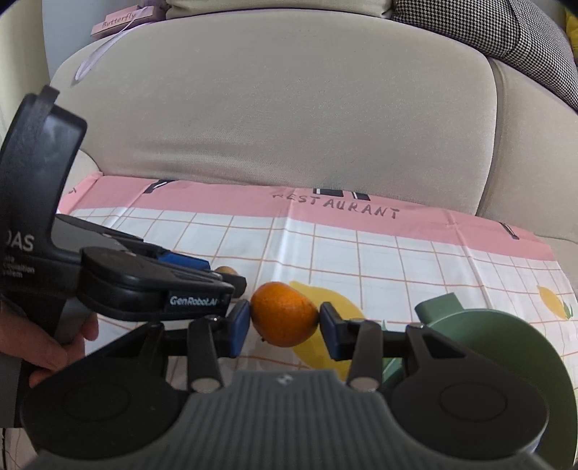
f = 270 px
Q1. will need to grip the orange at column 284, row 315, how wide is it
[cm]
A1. About 3.8 centimeters.

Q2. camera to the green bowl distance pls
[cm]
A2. About 14.4 centimeters.

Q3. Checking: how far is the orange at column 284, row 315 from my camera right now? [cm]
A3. About 13.3 centimeters.

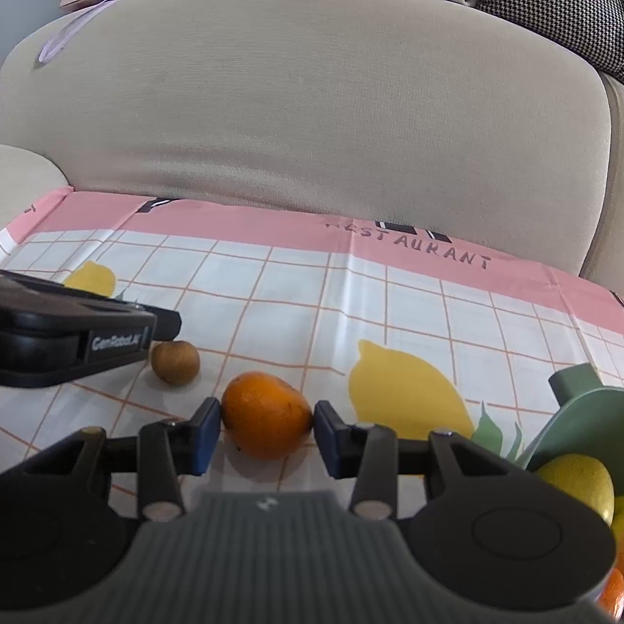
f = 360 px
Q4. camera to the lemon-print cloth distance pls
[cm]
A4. About 24.2 centimeters.

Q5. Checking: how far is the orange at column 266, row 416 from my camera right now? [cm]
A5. About 13.3 centimeters.

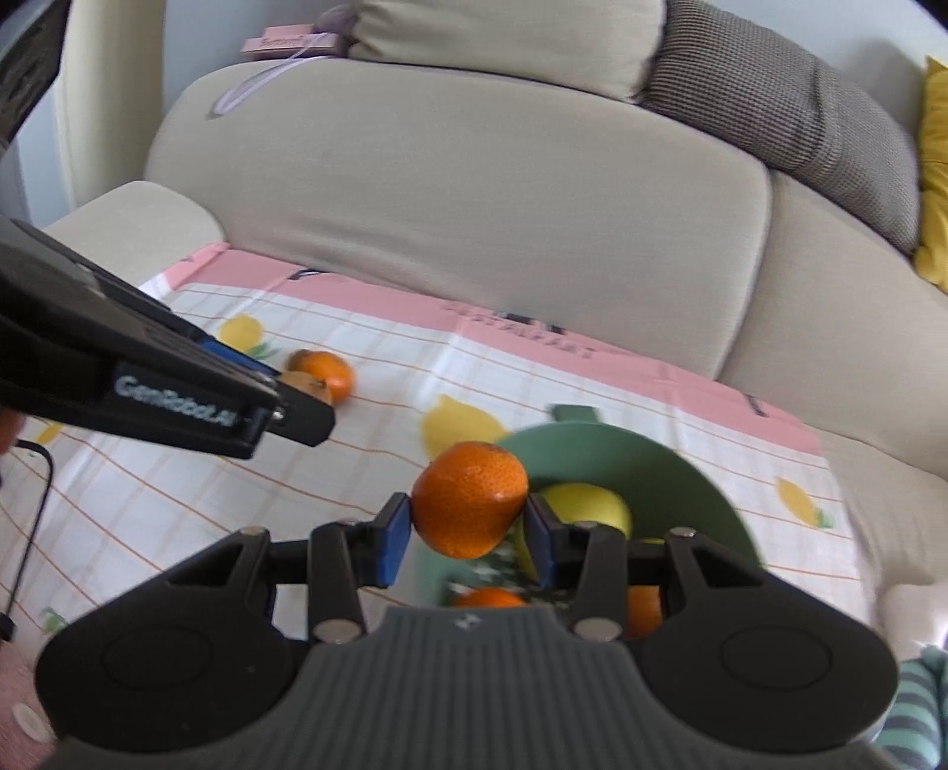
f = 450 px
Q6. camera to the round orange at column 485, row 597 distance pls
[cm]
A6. About 22.2 centimeters.

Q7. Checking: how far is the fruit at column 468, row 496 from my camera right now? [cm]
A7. About 13.3 centimeters.

